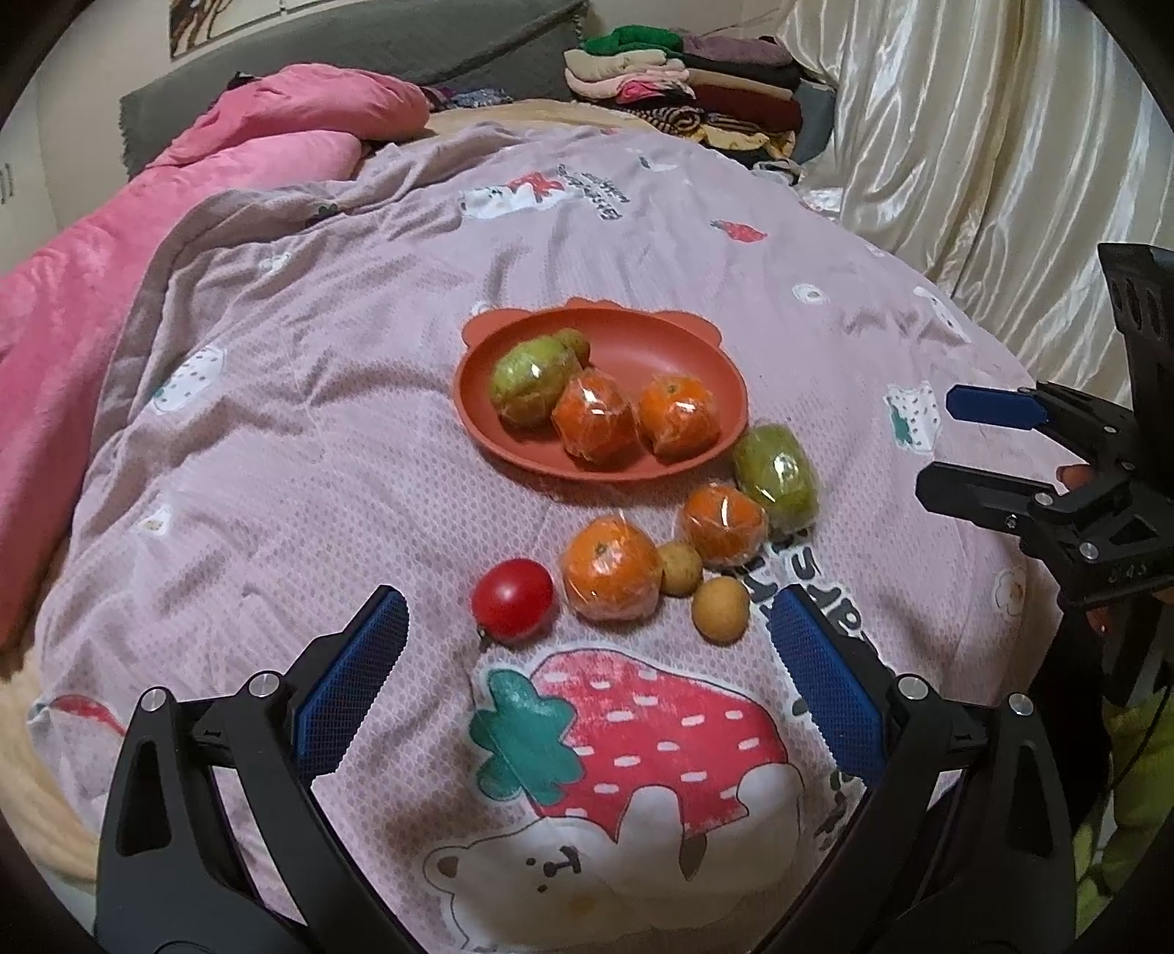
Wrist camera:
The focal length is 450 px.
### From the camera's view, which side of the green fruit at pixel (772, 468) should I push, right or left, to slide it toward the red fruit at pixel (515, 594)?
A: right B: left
A

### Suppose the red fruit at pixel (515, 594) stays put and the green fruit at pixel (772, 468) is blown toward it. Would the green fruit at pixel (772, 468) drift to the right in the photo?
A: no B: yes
A

